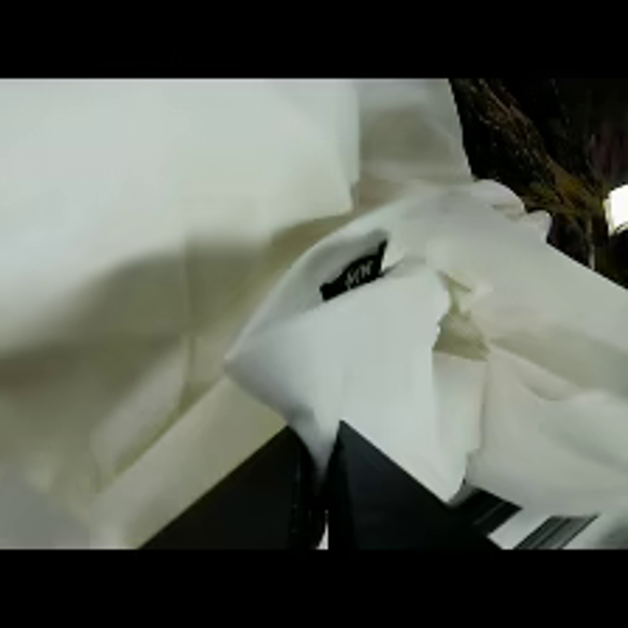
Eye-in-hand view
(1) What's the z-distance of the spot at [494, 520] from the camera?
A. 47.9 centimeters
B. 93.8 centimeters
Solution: A. 47.9 centimeters
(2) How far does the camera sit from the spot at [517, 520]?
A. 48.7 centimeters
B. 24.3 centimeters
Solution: A. 48.7 centimeters
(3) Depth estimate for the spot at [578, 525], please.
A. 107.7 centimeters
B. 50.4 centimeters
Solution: B. 50.4 centimeters
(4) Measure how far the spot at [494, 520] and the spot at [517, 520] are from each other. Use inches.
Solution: 0.8 inches
